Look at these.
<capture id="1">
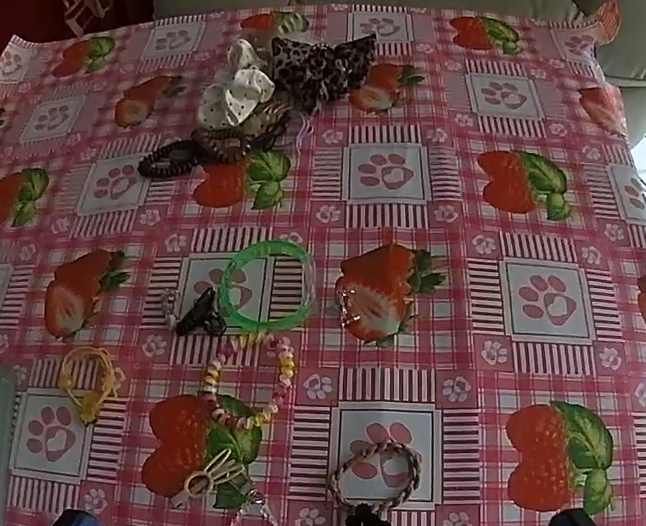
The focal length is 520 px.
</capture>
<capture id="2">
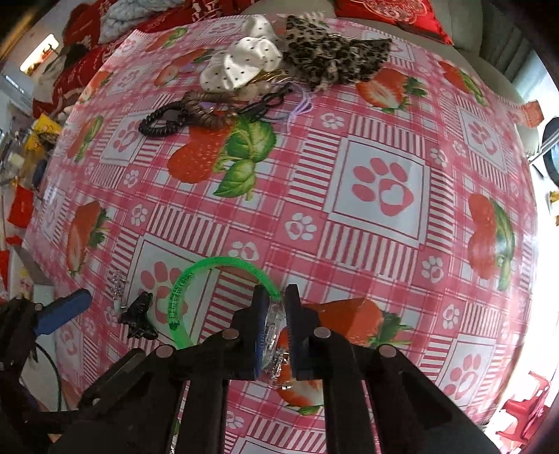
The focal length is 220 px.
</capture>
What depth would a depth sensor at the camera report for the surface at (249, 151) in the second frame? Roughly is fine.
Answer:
153mm
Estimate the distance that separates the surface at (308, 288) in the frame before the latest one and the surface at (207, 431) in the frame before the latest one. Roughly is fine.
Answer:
132mm
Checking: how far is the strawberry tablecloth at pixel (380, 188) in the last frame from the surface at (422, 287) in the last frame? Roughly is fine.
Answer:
75mm
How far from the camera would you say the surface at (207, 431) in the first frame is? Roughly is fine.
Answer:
348mm
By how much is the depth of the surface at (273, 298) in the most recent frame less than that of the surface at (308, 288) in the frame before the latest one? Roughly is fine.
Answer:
276mm
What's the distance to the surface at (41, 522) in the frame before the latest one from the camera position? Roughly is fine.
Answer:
316mm
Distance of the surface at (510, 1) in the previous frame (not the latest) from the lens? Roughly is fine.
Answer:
777mm
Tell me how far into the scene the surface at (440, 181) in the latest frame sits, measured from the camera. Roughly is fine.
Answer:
130mm
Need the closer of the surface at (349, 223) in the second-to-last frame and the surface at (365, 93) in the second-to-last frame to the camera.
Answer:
the surface at (349, 223) in the second-to-last frame
